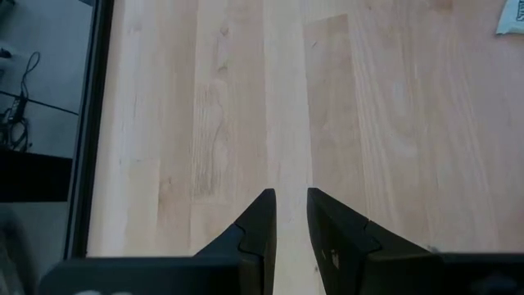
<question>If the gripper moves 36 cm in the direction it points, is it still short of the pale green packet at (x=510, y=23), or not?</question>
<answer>No</answer>
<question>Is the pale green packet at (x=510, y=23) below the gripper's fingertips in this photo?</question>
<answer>No</answer>
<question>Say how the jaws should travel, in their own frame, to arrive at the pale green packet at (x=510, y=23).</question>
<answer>Right: 19.7 cm; up: 8.0 cm; forward: 15.0 cm</answer>
